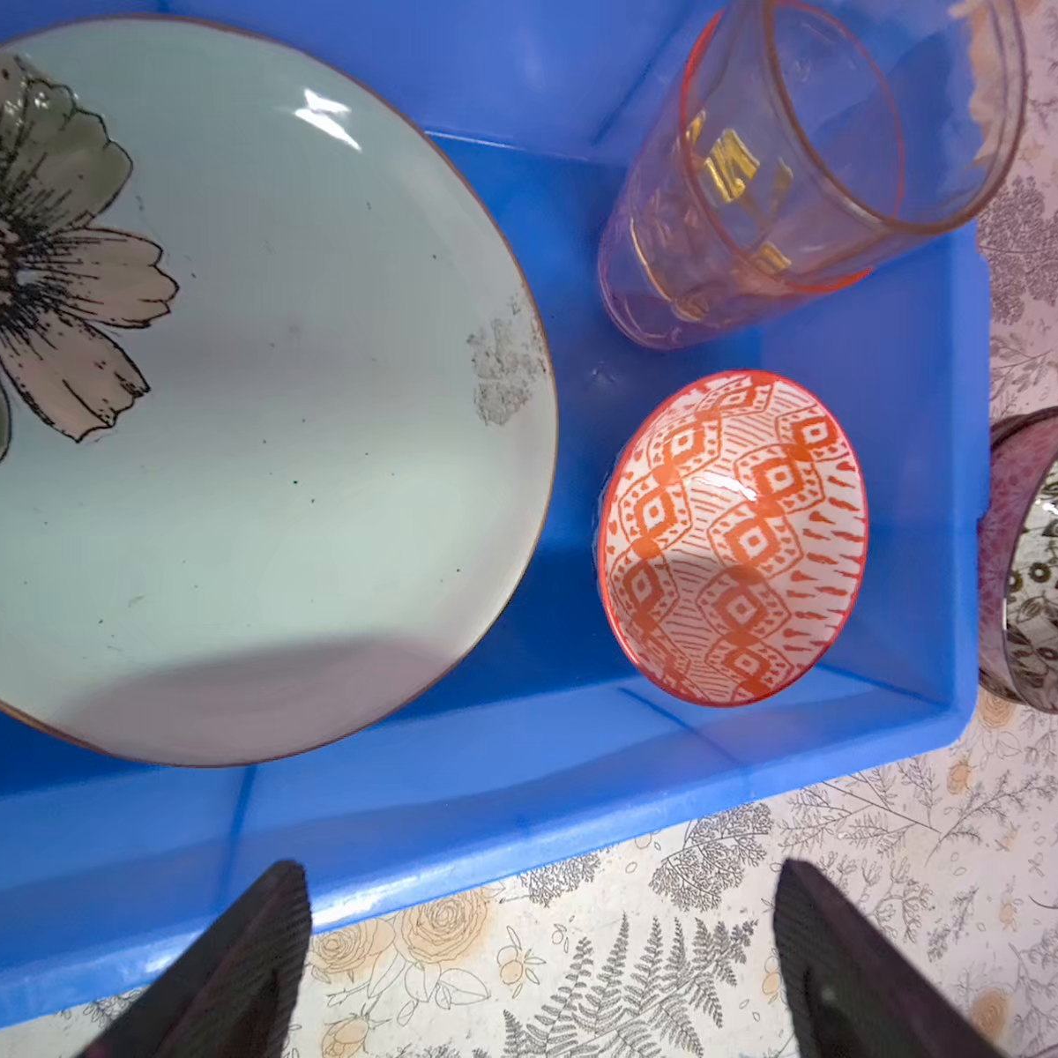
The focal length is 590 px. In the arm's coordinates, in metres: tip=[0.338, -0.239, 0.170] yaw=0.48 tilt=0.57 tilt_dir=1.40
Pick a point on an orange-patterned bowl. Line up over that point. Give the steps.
Orange-patterned bowl: at (731, 509)
Going straight down, the gripper lands at: (417, 709)
Offset right in the picture ≈ 0.145 m
Offset up in the picture ≈ 0.067 m
Picture right, in the arm's axes = (cos(yaw), sin(yaw)) = (cos(0.48), sin(0.48)) = (0.887, 0.462)
Picture up, in the arm's axes = (-sin(yaw), cos(yaw)) = (-0.462, 0.887)
Move = offset right × picture right + offset up × picture up = 0.145 × (0.887, 0.462) + 0.067 × (-0.462, 0.887) = (0.098, 0.126) m
Target = tip + move = (0.338, -0.239) + (0.098, 0.126) = (0.436, -0.113) m
Length of the move = √(0.098² + 0.126²) = 0.160 m
Lined up before moving (within 0.02 m)? 0.160 ≥ 0.02, so no
